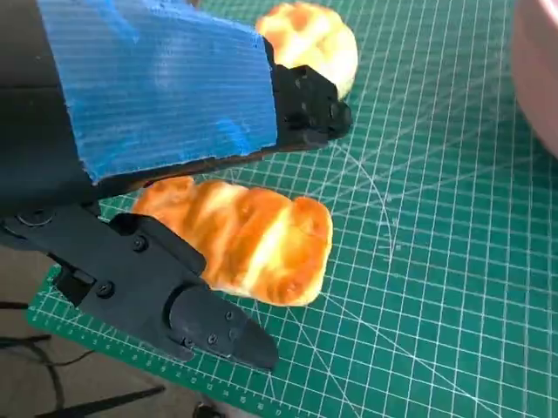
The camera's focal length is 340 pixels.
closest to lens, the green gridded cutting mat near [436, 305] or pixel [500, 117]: The green gridded cutting mat near [436, 305].
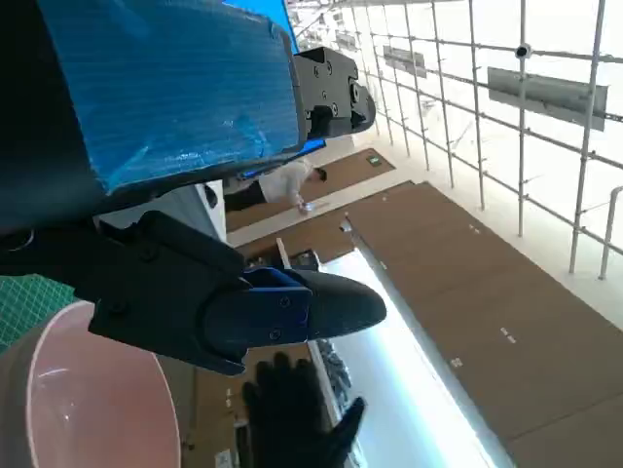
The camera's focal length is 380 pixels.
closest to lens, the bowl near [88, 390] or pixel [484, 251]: The bowl near [88, 390].
